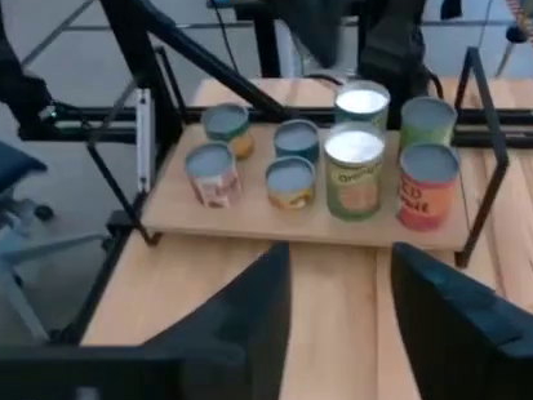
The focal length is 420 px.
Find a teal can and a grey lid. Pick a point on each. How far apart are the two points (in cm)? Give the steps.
Teal can: pixel (429, 114), depth ≈ 51.2 cm
Grey lid: pixel (429, 158), depth ≈ 46.1 cm
Difference across the image ≈ 5.9 cm
Depth difference = 51.2 - 46.1 = 5.1 cm
Distance = sqrt(difference across the image^2 + depth difference^2) = sqrt(5.9^2 + 5.1^2) = 7.8 cm
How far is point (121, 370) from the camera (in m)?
0.035
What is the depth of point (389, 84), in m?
0.575
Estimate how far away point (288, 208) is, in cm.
52.7
